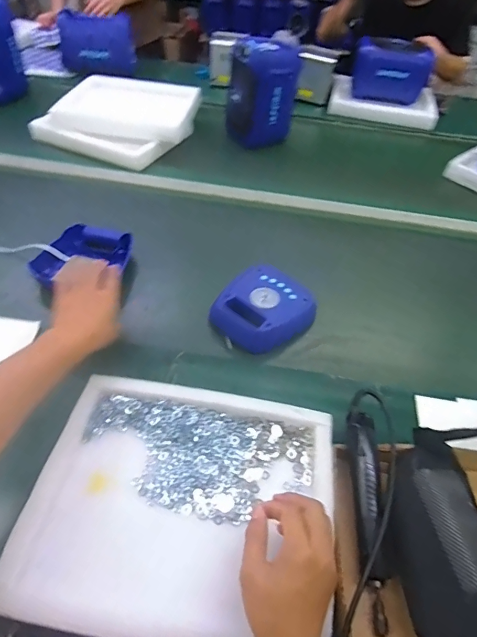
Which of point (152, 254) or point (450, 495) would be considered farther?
point (152, 254)

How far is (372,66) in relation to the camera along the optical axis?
1.343m

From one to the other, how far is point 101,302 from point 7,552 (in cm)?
33.6

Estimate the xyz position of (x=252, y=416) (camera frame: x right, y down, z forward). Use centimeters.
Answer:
(2.0, 14.1, 59.4)

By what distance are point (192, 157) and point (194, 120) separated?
132 mm

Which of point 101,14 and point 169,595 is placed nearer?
point 169,595

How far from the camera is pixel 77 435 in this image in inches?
21.82

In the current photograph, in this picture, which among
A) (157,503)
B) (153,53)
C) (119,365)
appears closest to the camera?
(157,503)

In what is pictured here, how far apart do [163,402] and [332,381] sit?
0.279m

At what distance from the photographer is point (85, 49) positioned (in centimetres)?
140.2

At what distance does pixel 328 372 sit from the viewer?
0.702 m

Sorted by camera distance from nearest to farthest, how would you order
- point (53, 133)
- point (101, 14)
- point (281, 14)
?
point (53, 133), point (101, 14), point (281, 14)

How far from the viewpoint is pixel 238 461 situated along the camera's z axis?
21.83 inches

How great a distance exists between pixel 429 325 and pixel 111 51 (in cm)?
138.5

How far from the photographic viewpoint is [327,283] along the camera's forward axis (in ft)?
2.850

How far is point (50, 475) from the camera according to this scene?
20.13 inches

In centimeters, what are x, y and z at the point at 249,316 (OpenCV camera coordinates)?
(1.9, -0.4, 71.0)

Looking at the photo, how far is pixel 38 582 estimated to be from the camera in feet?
1.441

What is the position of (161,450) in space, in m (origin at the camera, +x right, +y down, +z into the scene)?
(-0.104, 0.178, 0.558)

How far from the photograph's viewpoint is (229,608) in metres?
0.431

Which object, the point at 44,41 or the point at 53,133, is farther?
the point at 44,41

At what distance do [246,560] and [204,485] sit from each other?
0.127m

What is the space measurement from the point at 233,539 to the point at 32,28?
6.018 ft
